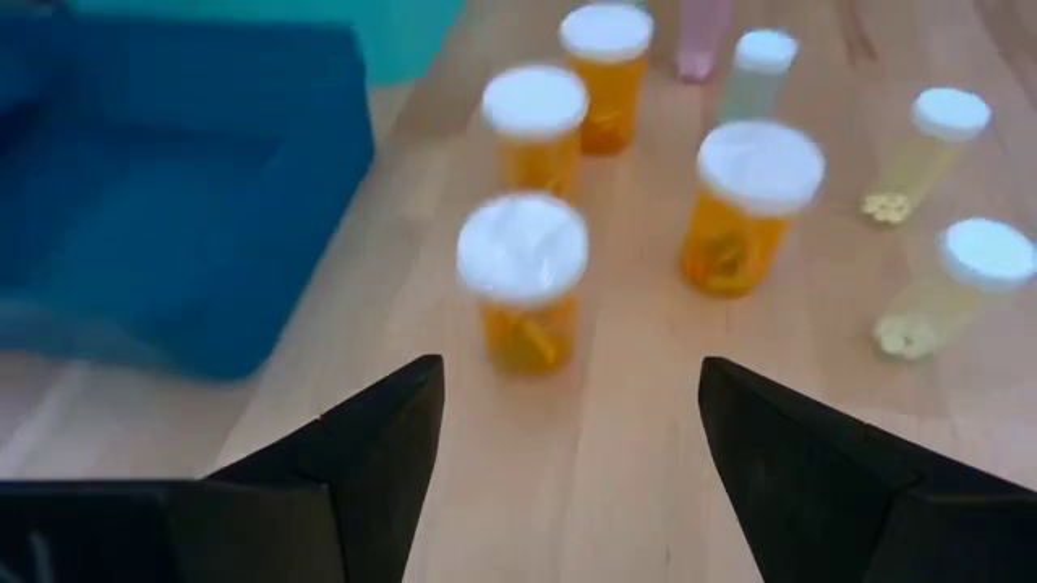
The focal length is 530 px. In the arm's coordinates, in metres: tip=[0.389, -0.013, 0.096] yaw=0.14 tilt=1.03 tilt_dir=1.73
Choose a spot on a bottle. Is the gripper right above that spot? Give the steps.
Bottle: at (951, 110)
Spot straight below the gripper: (560, 528)
Offset right in the image ≈ 0.169 m
Offset up in the image ≈ 0.145 m
Image right, in the arm's axes = (cos(yaw), sin(yaw)) = (cos(0.14), sin(0.14)) = (0.990, 0.140)
Image up, in the arm's axes = (-sin(yaw), cos(yaw)) = (-0.140, 0.990)
Move = offset right × image right + offset up × image up = 0.169 × (0.990, 0.140) + 0.145 × (-0.140, 0.990) = (0.147, 0.167) m
Goal = tip + move = (0.389, -0.013) + (0.147, 0.167) = (0.536, 0.154) m
Distance to move = √(0.147² + 0.167²) = 0.222 m
Lined up (within 0.02 m)? 0.222 ≥ 0.02, so no
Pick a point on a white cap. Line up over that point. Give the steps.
White cap: at (762, 161)
Spot straight below the gripper: (560, 528)
Offset right in the image ≈ 0.081 m
Offset up in the image ≈ 0.114 m
Image right, in the arm's axes = (cos(yaw), sin(yaw)) = (cos(0.14), sin(0.14)) = (0.990, 0.140)
Image up, in the arm's axes = (-sin(yaw), cos(yaw)) = (-0.140, 0.990)
Move = offset right × image right + offset up × image up = 0.081 × (0.990, 0.140) + 0.114 × (-0.140, 0.990) = (0.064, 0.124) m
Goal = tip + move = (0.389, -0.013) + (0.064, 0.124) = (0.453, 0.111) m
Distance to move = √(0.064² + 0.124²) = 0.140 m
Lined up already (within 0.02 m)? 0.140 ≥ 0.02, so no
